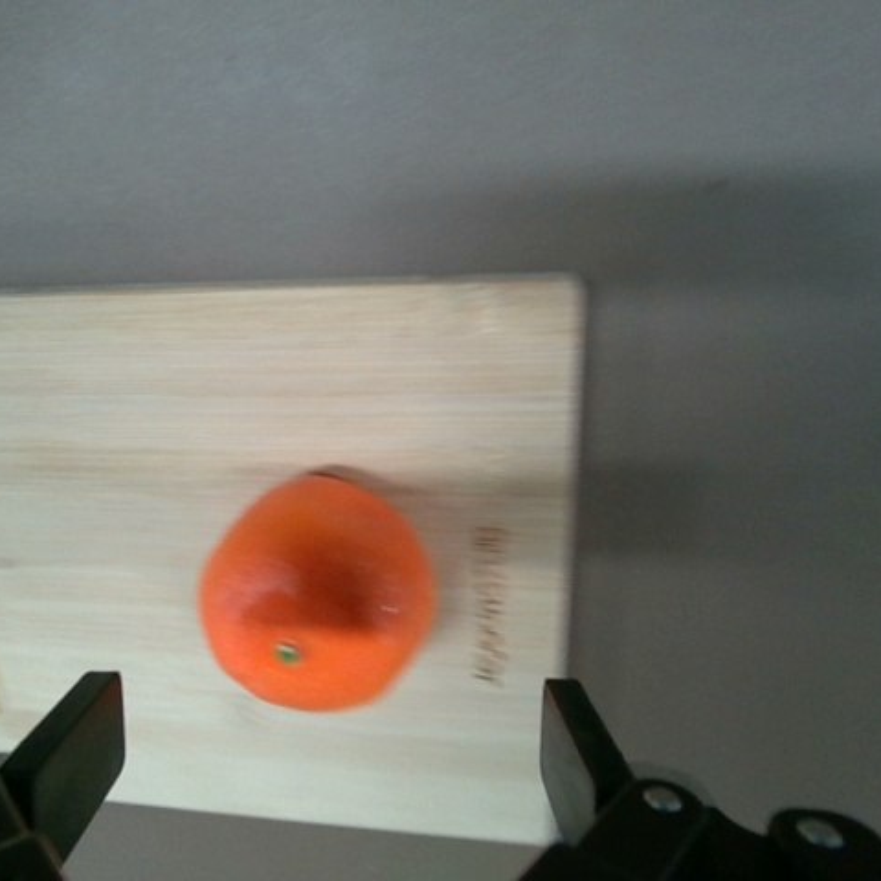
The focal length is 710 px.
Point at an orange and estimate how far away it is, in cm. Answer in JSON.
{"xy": [318, 582], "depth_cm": 20.5}
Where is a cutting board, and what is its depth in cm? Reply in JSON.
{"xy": [76, 439], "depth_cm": 26.0}
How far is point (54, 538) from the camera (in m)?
0.279
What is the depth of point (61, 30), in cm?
21.8
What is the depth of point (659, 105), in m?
0.203
